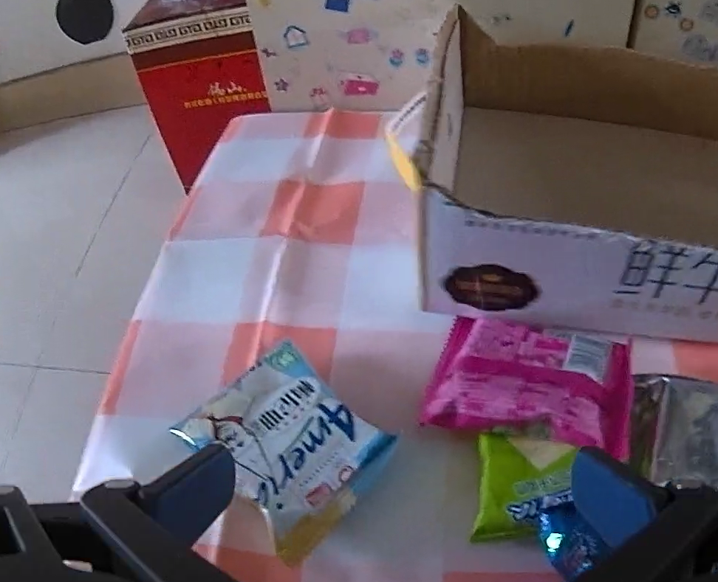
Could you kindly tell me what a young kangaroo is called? A joey
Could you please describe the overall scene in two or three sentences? A table with a red and white checked covering holds several colourful wrapped packets and an open cardboard box. Two dark gripper fingers with blue pads reach in from the bottom of the view. A red carton and light panels with small drawings are in the background, next to a pale tiled floor.
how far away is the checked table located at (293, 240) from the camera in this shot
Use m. 0.304 m
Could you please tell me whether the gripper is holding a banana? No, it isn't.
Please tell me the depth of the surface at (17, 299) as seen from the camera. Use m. 0.716 m
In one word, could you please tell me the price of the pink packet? Unknown
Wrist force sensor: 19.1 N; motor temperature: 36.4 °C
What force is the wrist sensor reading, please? 19.1 N
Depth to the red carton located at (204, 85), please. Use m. 0.597 m
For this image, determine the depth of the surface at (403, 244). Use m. 0.299 m
